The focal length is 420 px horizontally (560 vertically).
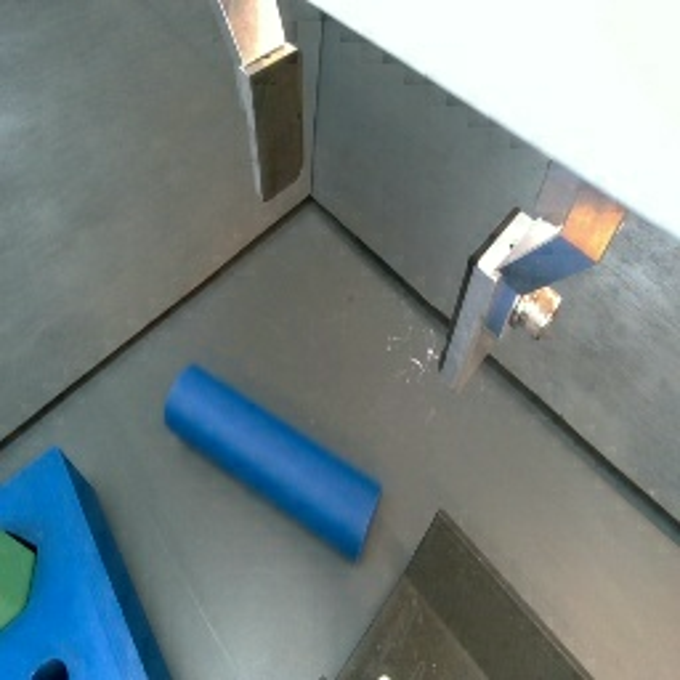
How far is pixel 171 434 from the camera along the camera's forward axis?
12.30 inches

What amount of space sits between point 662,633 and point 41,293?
453 millimetres

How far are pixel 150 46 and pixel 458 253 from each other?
0.943ft

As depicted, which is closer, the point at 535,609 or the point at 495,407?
the point at 535,609

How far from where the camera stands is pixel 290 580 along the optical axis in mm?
265

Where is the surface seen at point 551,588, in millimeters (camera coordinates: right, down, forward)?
(140, 118, 264)

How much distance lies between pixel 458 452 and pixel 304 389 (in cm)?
12.3

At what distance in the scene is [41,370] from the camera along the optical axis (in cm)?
31.2

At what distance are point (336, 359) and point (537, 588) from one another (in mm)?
186

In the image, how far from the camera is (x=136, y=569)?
0.268 metres

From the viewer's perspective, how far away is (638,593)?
26.2 cm

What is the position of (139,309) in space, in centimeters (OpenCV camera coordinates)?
(-16.1, -2.1, 34.7)

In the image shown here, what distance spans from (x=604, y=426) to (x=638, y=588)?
0.262ft

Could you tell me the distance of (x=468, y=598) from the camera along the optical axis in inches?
9.42

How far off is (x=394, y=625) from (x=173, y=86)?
13.94 inches

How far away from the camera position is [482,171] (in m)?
0.342

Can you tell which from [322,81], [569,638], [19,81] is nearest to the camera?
[569,638]

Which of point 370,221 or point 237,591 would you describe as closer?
point 237,591

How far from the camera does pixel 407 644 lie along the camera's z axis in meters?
0.243

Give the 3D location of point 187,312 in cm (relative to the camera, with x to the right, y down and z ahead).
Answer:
(-12.8, -2.0, 36.7)

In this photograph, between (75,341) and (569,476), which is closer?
(569,476)

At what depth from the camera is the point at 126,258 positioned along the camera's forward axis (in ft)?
1.113

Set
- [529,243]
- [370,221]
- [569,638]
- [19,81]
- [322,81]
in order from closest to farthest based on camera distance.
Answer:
1. [529,243]
2. [569,638]
3. [19,81]
4. [370,221]
5. [322,81]
